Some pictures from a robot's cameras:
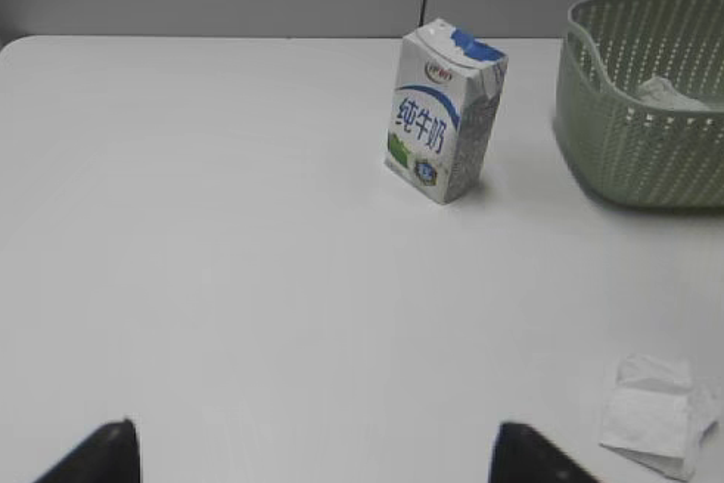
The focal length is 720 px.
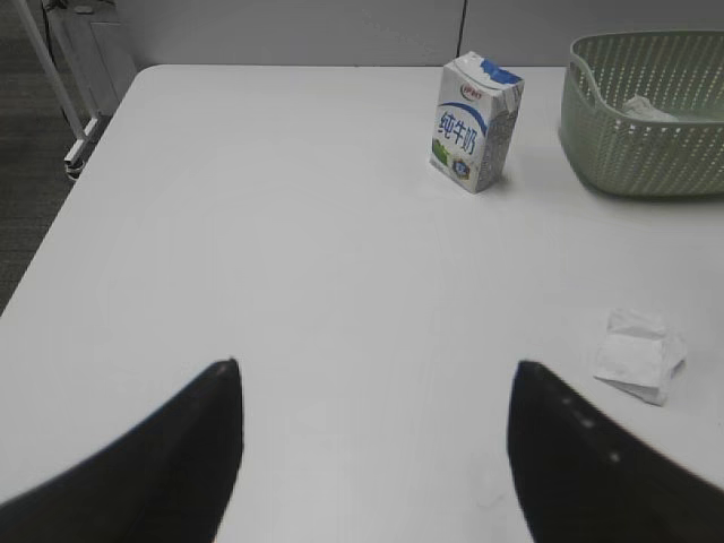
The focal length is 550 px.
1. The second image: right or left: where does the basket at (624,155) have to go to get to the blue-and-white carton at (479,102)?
left
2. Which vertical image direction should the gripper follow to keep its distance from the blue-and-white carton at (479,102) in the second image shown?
down
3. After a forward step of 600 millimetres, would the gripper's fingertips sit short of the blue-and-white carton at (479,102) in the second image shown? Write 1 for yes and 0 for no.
0
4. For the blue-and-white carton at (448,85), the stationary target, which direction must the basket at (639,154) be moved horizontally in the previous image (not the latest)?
left
